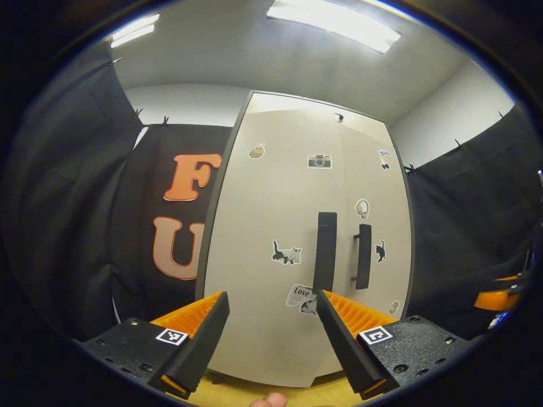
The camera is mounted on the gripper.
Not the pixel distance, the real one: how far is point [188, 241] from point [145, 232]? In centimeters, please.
Straight line: 25.2 cm.

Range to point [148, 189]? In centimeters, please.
About 79.4 cm.

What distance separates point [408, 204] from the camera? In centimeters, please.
It's about 40.1 cm away.

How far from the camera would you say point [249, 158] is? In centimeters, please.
I'd say 39.1 cm.

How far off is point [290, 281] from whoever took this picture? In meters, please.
Approximately 0.290 m.

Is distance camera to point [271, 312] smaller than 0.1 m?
No

